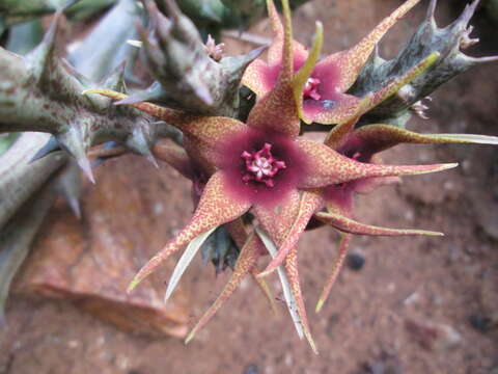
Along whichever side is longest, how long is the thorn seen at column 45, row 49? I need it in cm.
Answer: 1.9
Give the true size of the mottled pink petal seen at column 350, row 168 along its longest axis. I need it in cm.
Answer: 4.1
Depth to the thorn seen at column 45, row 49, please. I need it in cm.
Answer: 19.2
